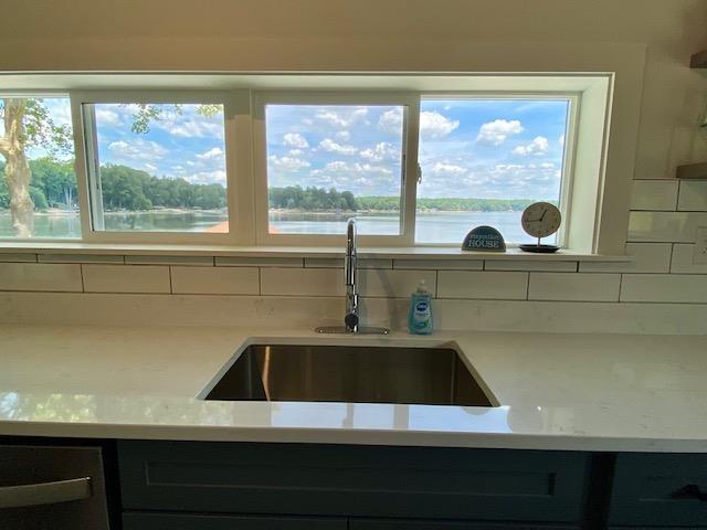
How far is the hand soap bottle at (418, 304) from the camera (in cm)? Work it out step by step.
Edge pixels: (421, 281), (421, 334)
Real size ≈ 16.9 cm
Size in the image = 334 - 281 = 53 px
Focal length ≈ 390 px
Distance = focal length * real size / size in the image = 390 * 16.9 / 53 = 124.4 cm
